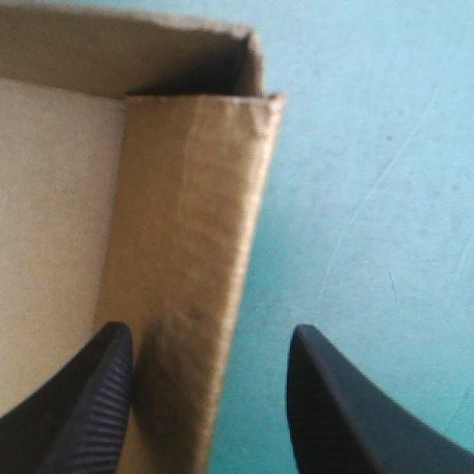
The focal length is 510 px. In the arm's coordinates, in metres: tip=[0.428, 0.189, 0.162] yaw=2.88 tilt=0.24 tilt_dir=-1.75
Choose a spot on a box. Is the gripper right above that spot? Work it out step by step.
Box: pixel (73, 155)
Spot straight below the gripper: (210, 360)
Offset right in the picture ~ -0.051 m
Offset up in the picture ~ 0.048 m
Picture right, in the arm's axes = (cos(yaw), sin(yaw)) = (cos(2.88), sin(2.88)) = (-0.966, 0.259)
Picture up, in the arm's axes = (-sin(yaw), cos(yaw)) = (-0.259, -0.966)
Move = offset right * picture right + offset up * picture up = -0.051 * (-0.966, 0.259) + 0.048 * (-0.259, -0.966) = (0.037, -0.060) m
New position = tip + move = (0.428, 0.189) + (0.037, -0.060) = (0.465, 0.129) m
Distance to move = sqrt(0.037**2 + (-0.060)**2) = 0.070 m
Lined up (within 0.02 m)? 0.070 >= 0.02, so no
